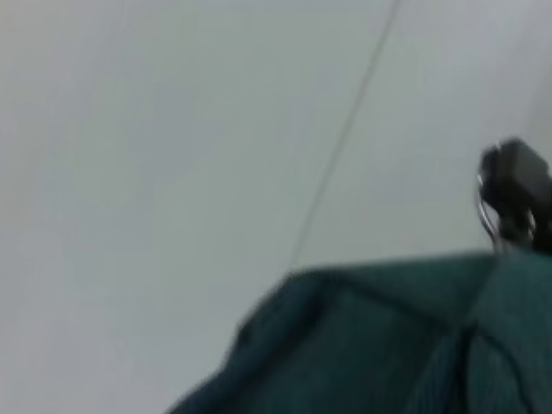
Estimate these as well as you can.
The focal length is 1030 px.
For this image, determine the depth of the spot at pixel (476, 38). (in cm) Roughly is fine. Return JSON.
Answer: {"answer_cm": 85}
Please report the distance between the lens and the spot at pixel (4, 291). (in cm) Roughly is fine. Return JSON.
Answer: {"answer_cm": 56}
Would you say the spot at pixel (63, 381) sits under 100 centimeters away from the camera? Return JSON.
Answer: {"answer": true}
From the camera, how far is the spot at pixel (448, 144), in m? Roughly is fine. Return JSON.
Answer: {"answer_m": 0.88}
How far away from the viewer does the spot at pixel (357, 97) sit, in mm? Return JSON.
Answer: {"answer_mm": 753}
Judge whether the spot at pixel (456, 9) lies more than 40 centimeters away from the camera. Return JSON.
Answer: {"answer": true}
